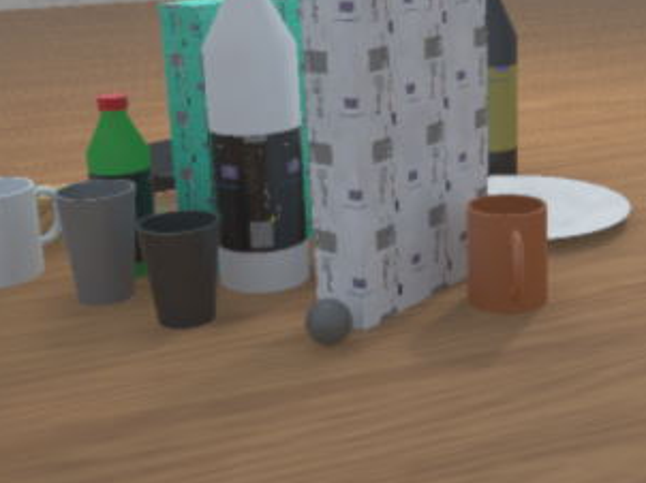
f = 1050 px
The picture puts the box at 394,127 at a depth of 89.4 centimeters.
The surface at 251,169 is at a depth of 97.6 centimeters.
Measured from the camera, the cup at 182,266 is 91.4 centimeters away.
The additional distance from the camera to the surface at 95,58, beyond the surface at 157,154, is 123.1 centimeters.
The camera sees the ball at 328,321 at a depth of 86.3 centimeters.
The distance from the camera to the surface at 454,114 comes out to 95.9 centimeters.
